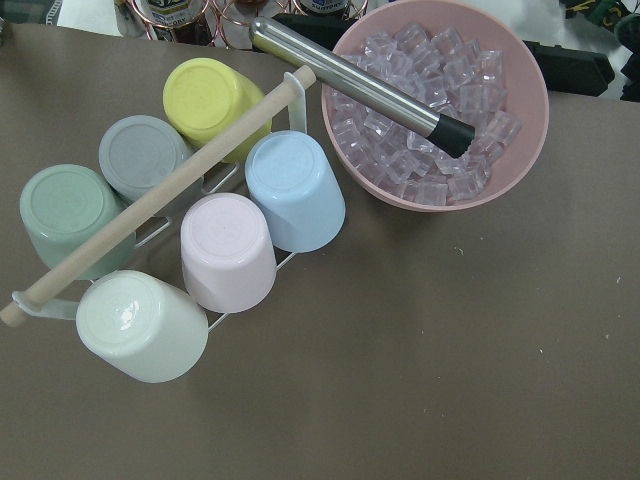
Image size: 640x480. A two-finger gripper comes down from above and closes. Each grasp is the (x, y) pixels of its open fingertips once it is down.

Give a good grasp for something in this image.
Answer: [[167, 242], [290, 256]]

